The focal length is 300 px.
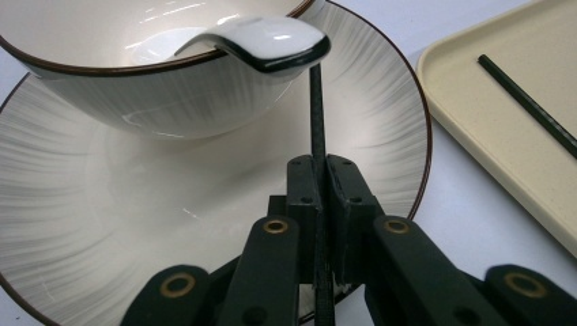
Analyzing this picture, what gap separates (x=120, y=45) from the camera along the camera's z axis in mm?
135

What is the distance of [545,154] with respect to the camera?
14.0cm

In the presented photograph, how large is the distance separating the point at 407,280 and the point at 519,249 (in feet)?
0.334

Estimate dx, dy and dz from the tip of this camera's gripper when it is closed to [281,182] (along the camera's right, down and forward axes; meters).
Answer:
(-0.013, 0.002, 0.020)

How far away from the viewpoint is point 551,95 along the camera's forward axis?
159 mm

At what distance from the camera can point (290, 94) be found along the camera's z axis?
15.7 cm

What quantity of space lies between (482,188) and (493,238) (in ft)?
0.078

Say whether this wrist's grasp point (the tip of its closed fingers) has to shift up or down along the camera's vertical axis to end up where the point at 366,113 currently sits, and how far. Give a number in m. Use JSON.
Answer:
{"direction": "up", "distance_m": 0.031}

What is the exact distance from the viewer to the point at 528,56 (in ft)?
0.575

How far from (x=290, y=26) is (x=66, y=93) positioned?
71 millimetres

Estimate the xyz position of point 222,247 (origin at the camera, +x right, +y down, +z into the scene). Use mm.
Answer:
(-26, 34, 117)

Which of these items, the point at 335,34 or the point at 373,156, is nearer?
the point at 373,156

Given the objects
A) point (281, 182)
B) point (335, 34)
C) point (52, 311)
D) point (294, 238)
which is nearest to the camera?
point (294, 238)

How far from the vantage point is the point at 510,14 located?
0.181 meters

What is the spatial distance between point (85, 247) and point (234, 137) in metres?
0.076

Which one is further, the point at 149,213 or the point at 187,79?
the point at 149,213

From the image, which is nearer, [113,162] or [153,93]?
[153,93]

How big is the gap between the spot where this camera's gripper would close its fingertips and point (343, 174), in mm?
26

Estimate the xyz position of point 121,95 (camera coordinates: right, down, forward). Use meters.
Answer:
(-0.047, -0.019, 0.082)

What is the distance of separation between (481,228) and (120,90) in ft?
0.477

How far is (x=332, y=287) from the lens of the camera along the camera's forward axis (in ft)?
0.255

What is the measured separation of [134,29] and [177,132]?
0.071 metres

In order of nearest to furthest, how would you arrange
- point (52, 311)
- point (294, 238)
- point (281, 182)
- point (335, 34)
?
1. point (294, 238)
2. point (52, 311)
3. point (281, 182)
4. point (335, 34)

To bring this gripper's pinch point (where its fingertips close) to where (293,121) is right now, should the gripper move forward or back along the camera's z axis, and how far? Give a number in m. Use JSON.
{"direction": "forward", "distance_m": 0.037}

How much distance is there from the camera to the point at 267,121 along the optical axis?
0.489ft

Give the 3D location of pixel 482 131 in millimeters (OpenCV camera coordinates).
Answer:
(99, -16, 148)

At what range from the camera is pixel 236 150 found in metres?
0.141
